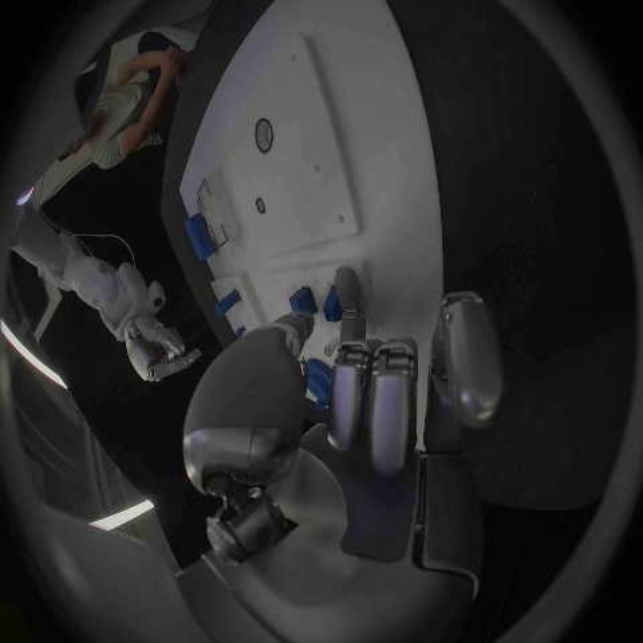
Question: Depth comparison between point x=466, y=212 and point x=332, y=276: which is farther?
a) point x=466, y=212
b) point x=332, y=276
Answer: b

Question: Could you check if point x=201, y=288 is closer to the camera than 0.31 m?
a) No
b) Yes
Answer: a

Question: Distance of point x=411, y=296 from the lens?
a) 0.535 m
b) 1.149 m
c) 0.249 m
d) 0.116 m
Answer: d

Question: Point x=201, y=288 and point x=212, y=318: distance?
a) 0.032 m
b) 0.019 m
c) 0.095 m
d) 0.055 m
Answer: c

